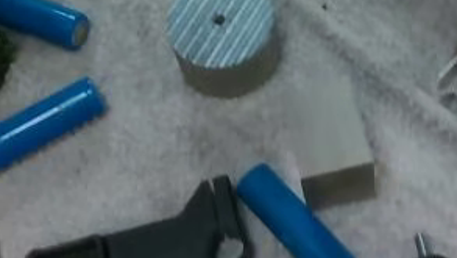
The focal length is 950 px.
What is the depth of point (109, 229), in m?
0.412
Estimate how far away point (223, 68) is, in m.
0.412
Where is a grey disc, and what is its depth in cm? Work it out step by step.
Pixel: (220, 22)
Edges: (171, 43), (276, 26)
Apparent span = sqrt((276 - 171)**2 + (43 - 26)**2) = 106 px
True span ~ 4.7 cm
Depth = focal length * true span / apparent span = 950 * 4.7 / 106 = 42.1 cm
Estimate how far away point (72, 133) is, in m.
0.439
